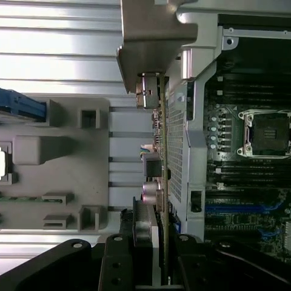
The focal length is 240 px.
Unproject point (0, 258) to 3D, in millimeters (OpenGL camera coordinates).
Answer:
(-235, -183, -371)

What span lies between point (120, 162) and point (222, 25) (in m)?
0.240

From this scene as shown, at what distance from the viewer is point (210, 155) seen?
14.58 inches

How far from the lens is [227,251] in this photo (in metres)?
0.098

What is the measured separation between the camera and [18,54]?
365 millimetres

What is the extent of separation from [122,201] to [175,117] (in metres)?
0.174

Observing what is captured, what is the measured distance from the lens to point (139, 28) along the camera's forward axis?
8.4cm

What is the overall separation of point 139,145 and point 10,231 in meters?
0.249

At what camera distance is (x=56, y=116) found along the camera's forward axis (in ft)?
1.168

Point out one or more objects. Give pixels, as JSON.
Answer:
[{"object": "gpu", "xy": [162, 157]}]

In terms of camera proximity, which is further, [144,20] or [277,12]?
[277,12]

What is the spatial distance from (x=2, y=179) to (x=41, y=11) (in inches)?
10.48

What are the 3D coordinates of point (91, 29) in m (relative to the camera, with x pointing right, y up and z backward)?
(-0.085, 0.182, -0.371)

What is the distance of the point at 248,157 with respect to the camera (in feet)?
1.224

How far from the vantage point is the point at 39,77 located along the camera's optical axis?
1.208 ft

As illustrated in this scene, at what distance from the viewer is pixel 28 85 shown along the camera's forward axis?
0.367m

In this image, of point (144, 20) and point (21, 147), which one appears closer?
point (144, 20)

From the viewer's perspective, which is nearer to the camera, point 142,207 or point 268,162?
point 142,207
